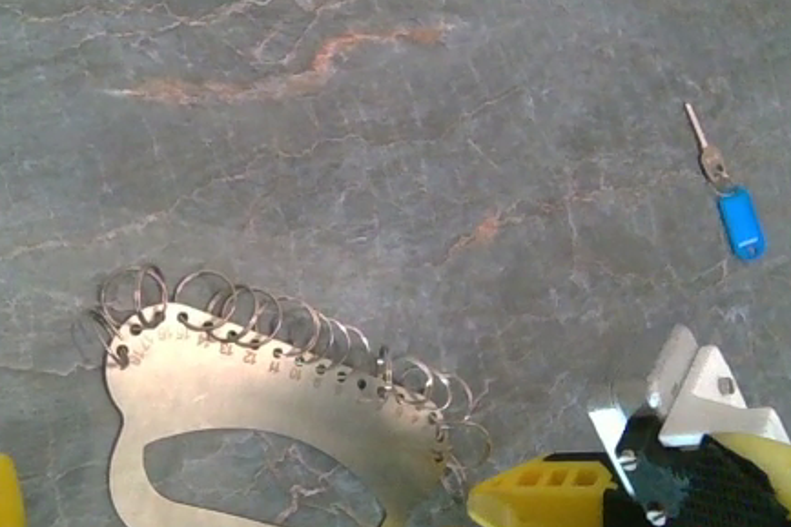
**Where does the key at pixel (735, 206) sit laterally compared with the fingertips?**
Right: 0.242 m.

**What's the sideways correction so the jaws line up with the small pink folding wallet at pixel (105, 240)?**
No small pink folding wallet in view.

